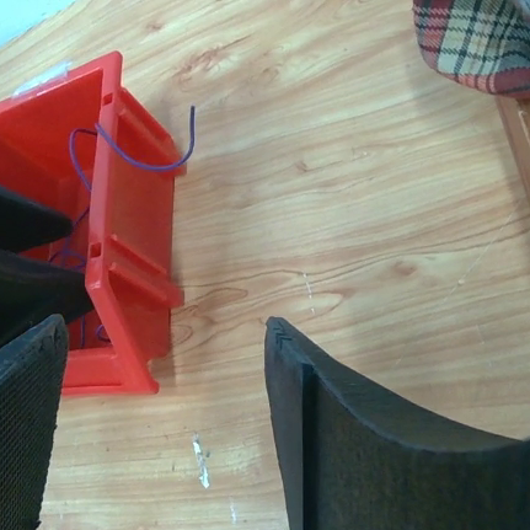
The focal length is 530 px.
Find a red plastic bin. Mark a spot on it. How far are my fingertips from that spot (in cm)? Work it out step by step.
Where the fingertips would meet: at (167, 332), depth ≈ 14.9 cm
Red plastic bin: at (17, 145), depth ≈ 36.0 cm
Ahead = object depth − fingertip depth = 36.0 − 14.9 = 21.1 cm
Right of the fingertips ≈ -11.0 cm
Down from the fingertips ≈ -9.9 cm
Straight-line distance = √(ahead² + right² + down²) = √(21.1² + (-11.0)² + (-9.9)²) = 25.8 cm
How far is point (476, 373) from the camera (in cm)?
21.8
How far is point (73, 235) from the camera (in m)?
0.36
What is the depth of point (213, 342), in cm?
28.5
